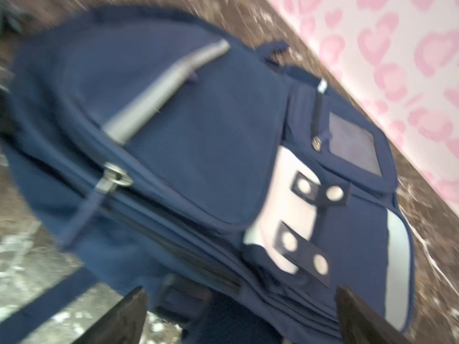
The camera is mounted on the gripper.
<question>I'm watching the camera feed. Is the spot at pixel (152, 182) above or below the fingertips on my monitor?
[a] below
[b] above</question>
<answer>[b]</answer>
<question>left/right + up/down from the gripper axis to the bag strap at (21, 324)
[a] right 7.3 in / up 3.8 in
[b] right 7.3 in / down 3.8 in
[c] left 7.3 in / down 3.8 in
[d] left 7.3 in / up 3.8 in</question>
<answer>[c]</answer>
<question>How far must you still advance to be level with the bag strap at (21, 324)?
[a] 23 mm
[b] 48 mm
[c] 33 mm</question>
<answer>[c]</answer>
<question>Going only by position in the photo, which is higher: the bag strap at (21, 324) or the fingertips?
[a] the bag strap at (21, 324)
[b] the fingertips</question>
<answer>[b]</answer>
